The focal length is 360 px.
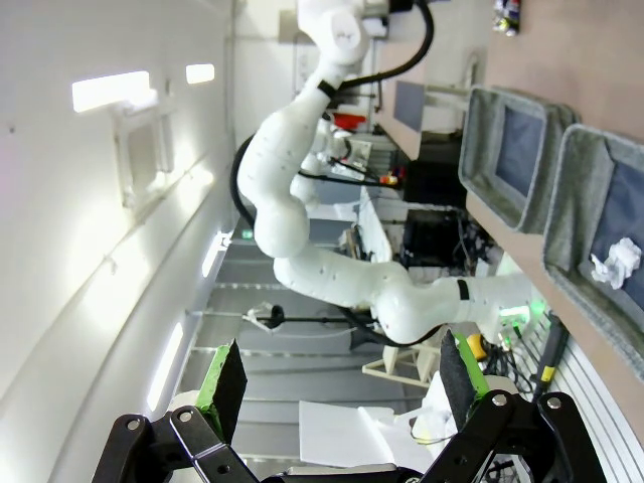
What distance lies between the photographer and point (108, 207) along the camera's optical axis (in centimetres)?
225.5

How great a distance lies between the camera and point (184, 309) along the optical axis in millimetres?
3869

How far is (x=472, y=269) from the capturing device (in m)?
2.623

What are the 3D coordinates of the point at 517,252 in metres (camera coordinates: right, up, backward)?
(0.396, 0.000, -0.675)

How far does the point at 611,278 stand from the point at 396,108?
6.276 feet

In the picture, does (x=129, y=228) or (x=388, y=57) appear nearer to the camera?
(x=388, y=57)

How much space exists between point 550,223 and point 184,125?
3.988m

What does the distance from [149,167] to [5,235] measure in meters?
1.749

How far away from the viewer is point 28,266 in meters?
1.446

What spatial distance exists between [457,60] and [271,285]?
11.158 feet

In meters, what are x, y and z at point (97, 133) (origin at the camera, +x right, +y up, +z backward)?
(-1.478, 0.782, -2.041)

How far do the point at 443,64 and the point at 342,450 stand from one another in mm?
3306

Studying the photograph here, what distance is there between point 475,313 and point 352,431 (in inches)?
23.92

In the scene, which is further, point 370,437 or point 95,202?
point 95,202

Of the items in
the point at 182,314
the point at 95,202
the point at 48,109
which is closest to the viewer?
the point at 48,109

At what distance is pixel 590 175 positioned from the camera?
42.0 cm

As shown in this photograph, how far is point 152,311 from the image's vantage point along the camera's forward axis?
300.1 cm

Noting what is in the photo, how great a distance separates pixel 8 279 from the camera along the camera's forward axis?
4.217 ft

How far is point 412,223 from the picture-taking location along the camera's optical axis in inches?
110.93

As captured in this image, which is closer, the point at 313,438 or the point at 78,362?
the point at 313,438

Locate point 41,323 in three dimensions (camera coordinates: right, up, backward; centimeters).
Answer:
(-147.4, -37.8, -152.8)

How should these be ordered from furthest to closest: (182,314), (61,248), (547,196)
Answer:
1. (182,314)
2. (61,248)
3. (547,196)

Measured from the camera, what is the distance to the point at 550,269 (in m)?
0.466
